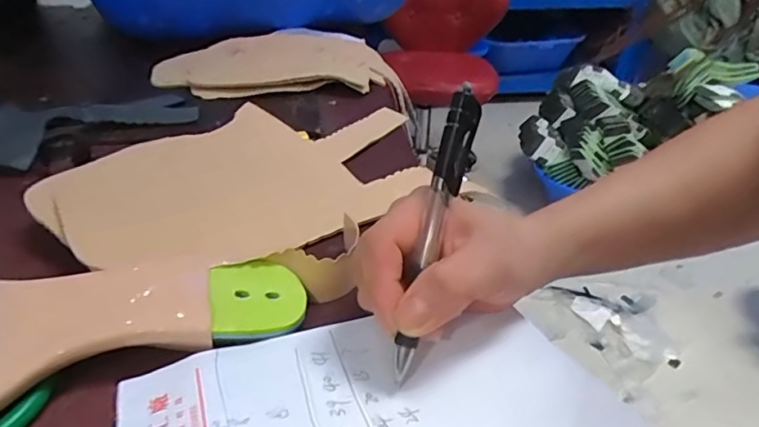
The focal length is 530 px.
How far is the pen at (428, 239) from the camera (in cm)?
24.7
